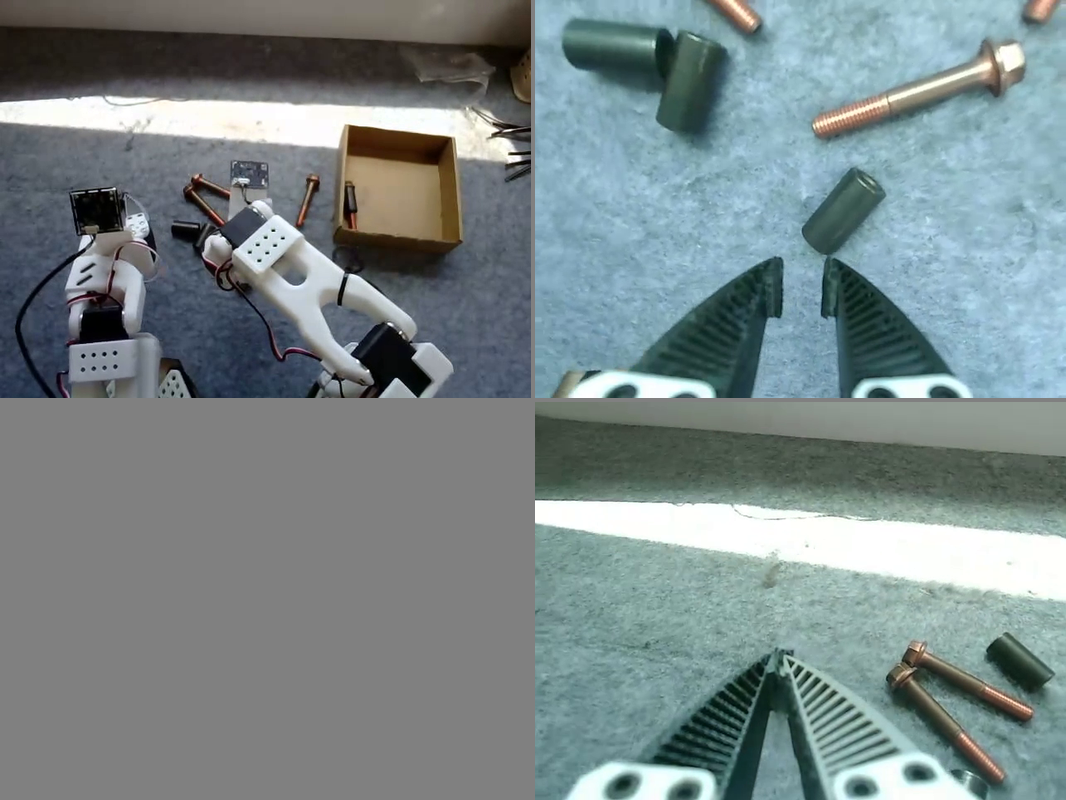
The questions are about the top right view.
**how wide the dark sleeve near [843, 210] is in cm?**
1.7 centimetres

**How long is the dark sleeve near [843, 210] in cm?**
3.8 centimetres

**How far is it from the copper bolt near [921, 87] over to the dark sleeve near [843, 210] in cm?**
5.3 centimetres

